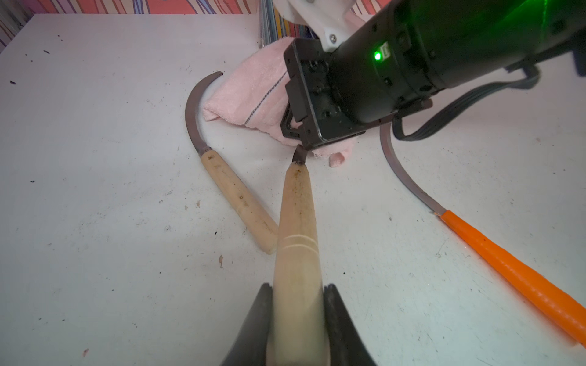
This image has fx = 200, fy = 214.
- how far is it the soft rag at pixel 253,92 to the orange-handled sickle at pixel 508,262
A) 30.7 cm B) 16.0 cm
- A) 30.7 cm
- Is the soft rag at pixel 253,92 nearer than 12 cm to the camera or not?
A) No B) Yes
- A) No
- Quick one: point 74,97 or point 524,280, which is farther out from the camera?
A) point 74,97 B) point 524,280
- A) point 74,97
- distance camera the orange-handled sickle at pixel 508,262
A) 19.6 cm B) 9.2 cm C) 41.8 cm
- A) 19.6 cm
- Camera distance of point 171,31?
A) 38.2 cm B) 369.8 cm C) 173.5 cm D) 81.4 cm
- A) 38.2 cm
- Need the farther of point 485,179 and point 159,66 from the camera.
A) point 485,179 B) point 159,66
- B) point 159,66
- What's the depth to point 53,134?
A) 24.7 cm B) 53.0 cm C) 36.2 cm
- A) 24.7 cm
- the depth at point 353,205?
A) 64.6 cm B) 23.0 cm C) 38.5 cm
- B) 23.0 cm
